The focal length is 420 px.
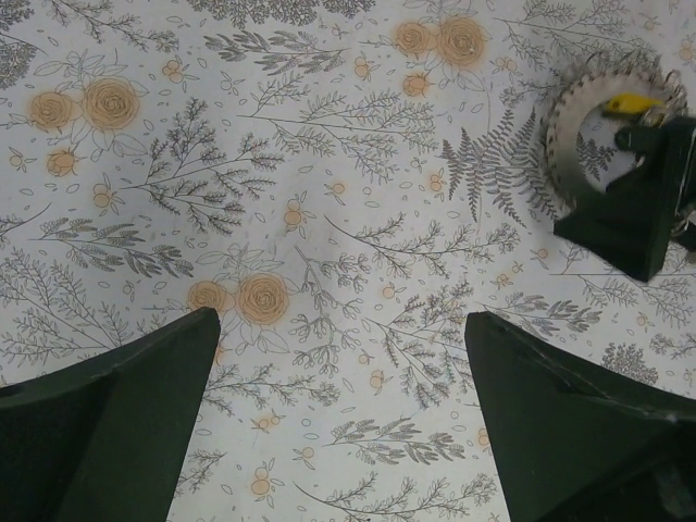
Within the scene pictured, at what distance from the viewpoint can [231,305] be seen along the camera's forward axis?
12.36 inches

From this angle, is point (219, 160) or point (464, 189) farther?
point (464, 189)

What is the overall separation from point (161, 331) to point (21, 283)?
0.25 metres

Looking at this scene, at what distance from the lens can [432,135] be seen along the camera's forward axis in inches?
13.42

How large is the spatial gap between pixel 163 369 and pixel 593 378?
0.10m

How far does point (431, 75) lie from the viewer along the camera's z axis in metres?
0.34

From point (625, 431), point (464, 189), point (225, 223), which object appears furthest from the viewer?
point (464, 189)

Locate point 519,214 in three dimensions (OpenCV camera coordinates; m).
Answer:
(0.139, -0.043, 0.348)

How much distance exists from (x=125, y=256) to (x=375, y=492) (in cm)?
25.8

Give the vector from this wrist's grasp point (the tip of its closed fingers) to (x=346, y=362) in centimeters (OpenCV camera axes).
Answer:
(0.0, 5.5, 17.4)

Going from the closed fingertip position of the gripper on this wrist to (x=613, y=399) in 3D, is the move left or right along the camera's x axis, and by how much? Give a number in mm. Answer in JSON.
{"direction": "right", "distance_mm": 50}

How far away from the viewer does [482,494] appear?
0.33 m

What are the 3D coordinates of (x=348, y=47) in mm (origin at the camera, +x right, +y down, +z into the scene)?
(-2, -175, 335)

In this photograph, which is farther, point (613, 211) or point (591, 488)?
point (613, 211)

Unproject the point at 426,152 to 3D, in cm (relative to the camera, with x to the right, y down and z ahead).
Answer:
(6.1, -9.2, 34.0)

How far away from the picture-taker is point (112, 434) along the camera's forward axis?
0.275ft

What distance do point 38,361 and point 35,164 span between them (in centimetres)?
14.0

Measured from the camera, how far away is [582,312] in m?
0.35

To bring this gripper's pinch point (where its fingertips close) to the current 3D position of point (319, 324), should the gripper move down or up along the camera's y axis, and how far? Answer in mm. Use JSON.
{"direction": "down", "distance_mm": 25}

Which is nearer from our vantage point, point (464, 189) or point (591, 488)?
point (591, 488)

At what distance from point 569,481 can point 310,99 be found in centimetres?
31.0

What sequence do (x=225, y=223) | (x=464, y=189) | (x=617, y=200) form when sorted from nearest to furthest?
(x=617, y=200) < (x=225, y=223) < (x=464, y=189)

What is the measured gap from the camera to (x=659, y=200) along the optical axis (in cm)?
23.7

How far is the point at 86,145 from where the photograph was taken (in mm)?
305

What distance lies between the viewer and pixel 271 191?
32.2 centimetres

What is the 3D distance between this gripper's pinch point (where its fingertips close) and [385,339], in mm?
186

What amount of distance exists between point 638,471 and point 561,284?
31.7 cm
